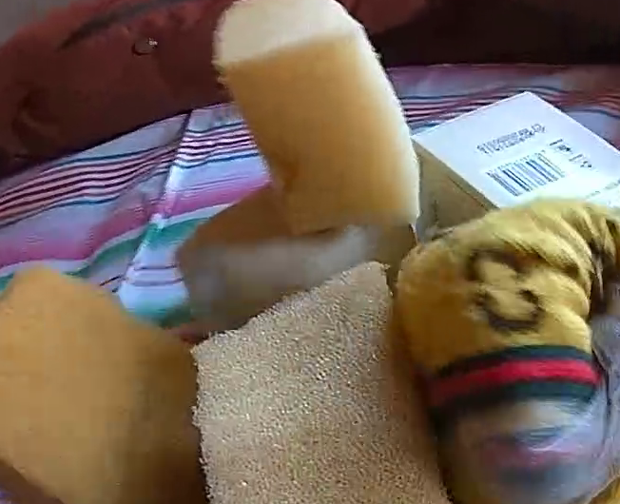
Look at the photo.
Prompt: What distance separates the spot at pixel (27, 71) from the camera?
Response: 27.9 cm from the camera.

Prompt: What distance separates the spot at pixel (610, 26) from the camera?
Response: 26.1 cm from the camera.

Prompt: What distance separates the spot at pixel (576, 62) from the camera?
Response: 28.8 cm from the camera.

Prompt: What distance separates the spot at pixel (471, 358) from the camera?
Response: 8.2 cm from the camera.

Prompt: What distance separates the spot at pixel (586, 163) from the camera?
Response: 15.3 cm from the camera.

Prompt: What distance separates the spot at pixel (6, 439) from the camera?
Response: 11.6 cm from the camera.

